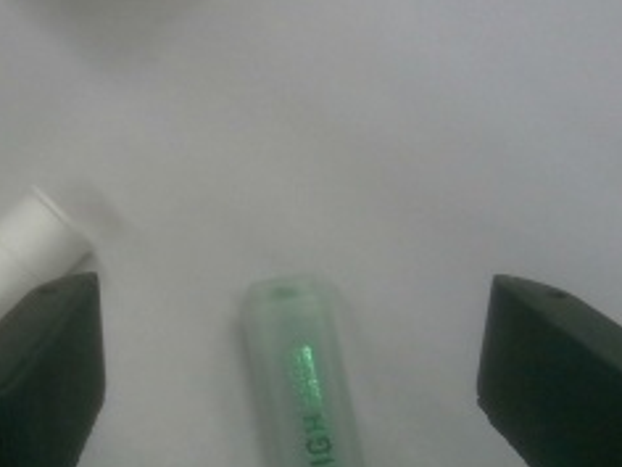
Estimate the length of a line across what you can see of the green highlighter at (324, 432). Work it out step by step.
Actual span ≈ 2.2 cm
Edges: (274, 443), (354, 427)
Apparent span = √((354 − 274)² + (443 − 427)²) = 82 px
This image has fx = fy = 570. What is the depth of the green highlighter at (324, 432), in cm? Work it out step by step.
Depth = focal length × actual span / apparent span = 570 × 2.2 / 82 = 15.3 cm
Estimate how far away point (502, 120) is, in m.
0.195
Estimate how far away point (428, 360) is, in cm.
16.8
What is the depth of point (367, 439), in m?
0.161
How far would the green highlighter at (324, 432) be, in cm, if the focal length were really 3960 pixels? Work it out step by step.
Depth = focal length × actual span / apparent span = 3960 × 2.2 / 82 = 106.2 cm
